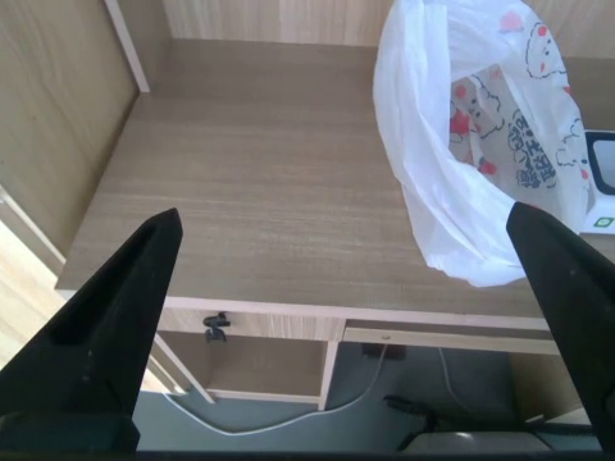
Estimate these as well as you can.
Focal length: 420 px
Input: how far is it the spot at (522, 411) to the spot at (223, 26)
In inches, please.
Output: 39.9 inches
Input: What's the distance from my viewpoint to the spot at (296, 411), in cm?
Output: 98.8 centimetres
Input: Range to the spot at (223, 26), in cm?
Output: 65.2 centimetres
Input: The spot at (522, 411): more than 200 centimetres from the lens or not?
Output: no
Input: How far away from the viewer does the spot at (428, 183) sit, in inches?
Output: 15.6 inches
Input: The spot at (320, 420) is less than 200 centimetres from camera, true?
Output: yes
